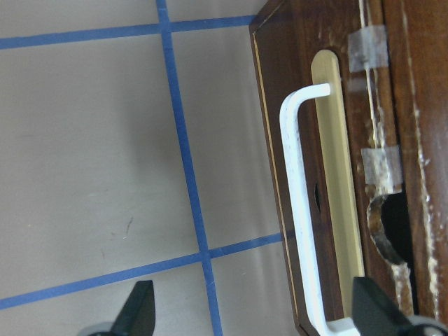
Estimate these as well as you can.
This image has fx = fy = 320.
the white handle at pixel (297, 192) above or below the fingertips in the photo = above
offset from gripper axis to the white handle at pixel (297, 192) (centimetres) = 3.2 right, 3.9 up
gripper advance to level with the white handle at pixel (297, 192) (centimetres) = 4.4
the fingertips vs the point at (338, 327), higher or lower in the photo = higher
